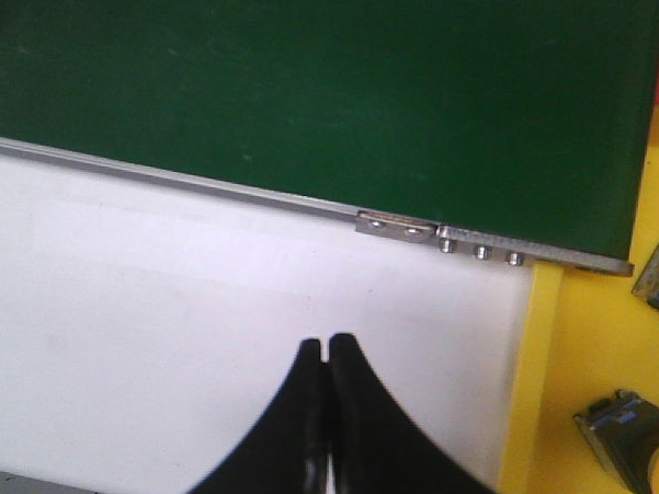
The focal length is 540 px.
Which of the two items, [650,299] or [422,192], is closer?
[422,192]

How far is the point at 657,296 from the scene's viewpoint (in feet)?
0.860

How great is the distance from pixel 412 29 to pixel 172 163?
0.115 metres

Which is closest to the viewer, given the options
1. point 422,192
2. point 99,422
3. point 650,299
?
point 422,192

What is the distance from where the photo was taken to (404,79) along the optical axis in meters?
0.223

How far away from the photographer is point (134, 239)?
0.962 ft

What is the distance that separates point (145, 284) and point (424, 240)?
15.1 cm

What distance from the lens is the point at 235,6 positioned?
8.90 inches

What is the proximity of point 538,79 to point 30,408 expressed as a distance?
0.298 m

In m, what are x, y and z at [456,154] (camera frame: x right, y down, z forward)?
(0.052, -0.038, 0.221)

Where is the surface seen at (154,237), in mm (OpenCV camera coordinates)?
(-95, -5, 293)

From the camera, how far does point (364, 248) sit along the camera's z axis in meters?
0.291

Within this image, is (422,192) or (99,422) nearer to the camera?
(422,192)

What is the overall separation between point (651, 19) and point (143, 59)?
0.694ft

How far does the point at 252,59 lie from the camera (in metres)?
0.225

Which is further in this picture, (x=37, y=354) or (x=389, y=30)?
(x=37, y=354)

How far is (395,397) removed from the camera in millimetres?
286

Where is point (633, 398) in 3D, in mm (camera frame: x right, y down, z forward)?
(146, 73, 267)

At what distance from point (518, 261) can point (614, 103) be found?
7.5 cm

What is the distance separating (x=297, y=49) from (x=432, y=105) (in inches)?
2.40

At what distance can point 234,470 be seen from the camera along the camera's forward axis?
0.227 feet

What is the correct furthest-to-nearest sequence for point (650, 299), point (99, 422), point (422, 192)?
point (99, 422), point (650, 299), point (422, 192)

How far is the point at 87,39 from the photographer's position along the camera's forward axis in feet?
0.744
